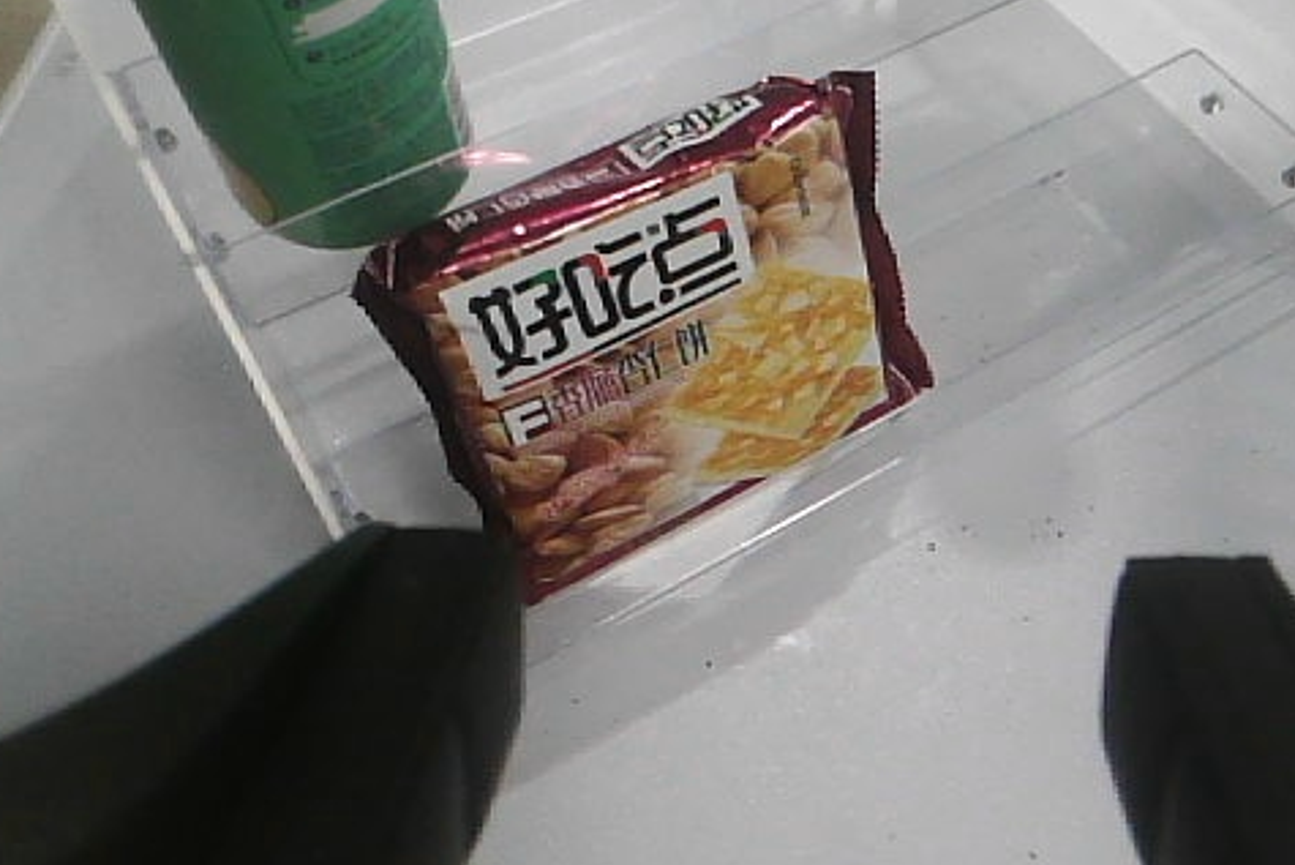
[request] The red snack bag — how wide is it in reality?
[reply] 133 millimetres.
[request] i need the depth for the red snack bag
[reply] 353 millimetres.
